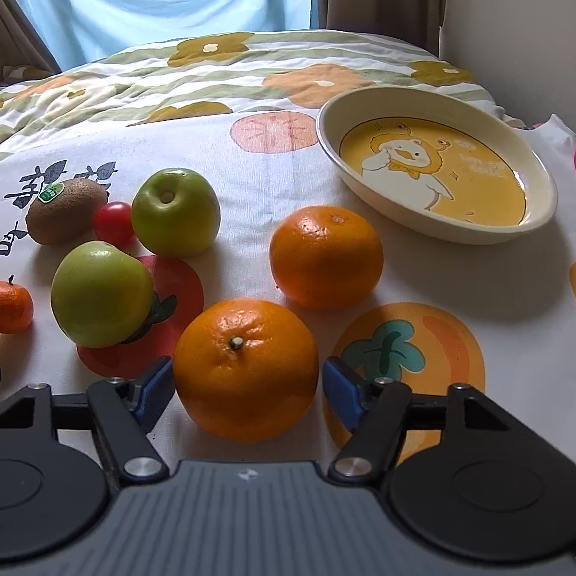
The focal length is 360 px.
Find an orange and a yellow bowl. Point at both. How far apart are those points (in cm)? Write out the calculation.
Orange: at (245, 361), depth ≈ 11.3 cm
Yellow bowl: at (437, 164), depth ≈ 24.8 cm
Offset across the image ≈ 19.4 cm
Depth offset = 24.8 - 11.3 = 13.5 cm
Total distance = sqrt(offset across the image^2 + depth offset^2) = sqrt(19.4^2 + 13.5^2) = 23.6 cm
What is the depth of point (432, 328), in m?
0.172
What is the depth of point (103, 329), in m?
0.161
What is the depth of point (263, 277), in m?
0.203
